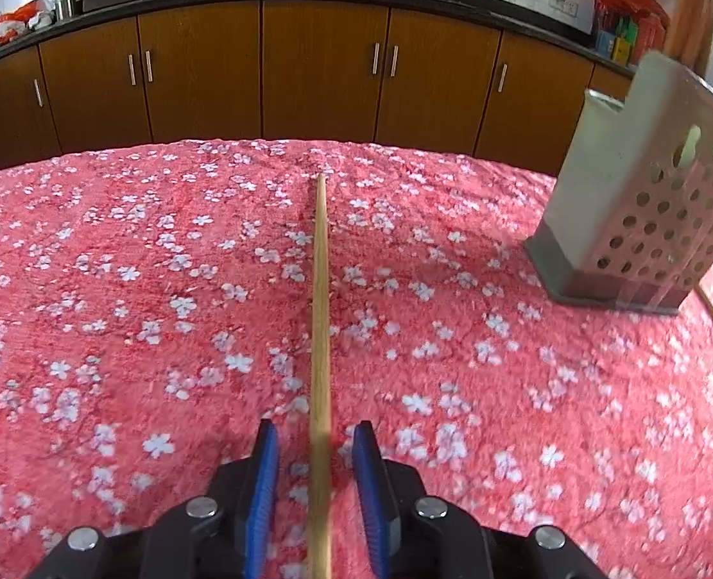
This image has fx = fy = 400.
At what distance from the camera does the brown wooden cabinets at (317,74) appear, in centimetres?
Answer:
109.2
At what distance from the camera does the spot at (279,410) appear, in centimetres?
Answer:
12.9
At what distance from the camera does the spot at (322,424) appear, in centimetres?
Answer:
12.5
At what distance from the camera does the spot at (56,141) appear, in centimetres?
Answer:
103.0
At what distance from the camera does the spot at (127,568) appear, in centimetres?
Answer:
5.3
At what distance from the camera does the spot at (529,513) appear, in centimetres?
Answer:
11.1
